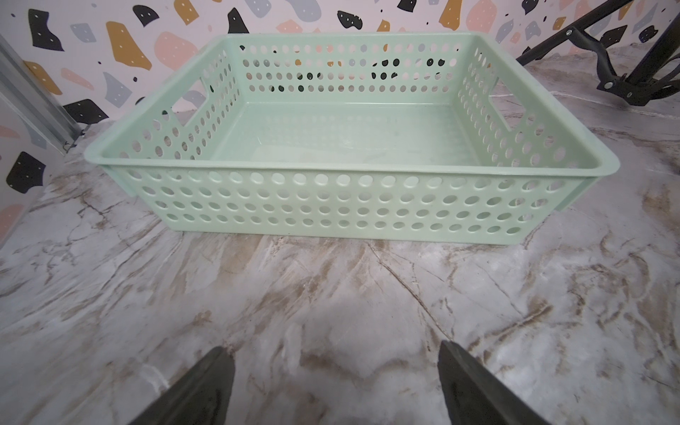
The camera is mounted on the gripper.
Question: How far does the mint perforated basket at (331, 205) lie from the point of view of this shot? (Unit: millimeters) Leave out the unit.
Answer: 174

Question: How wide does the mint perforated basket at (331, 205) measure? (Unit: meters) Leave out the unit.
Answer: 0.332

